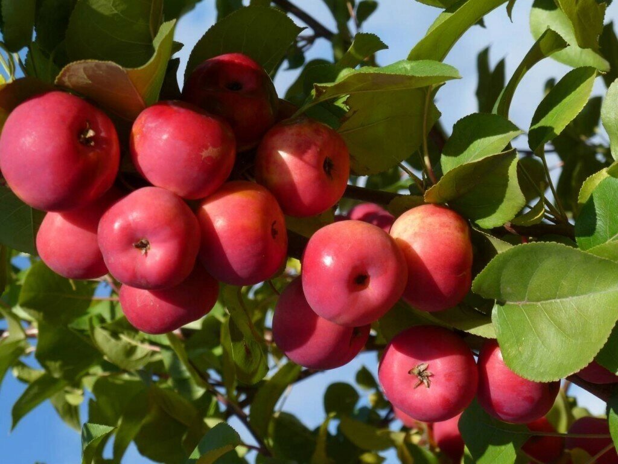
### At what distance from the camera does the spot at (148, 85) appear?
~18.0 in.

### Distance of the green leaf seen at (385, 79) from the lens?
~18.0 in.

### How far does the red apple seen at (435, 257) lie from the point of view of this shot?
~18.6 in.

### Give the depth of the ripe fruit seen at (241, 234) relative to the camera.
~17.5 in.

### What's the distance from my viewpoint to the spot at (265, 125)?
~19.6 in.

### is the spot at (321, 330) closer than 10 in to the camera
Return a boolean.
False

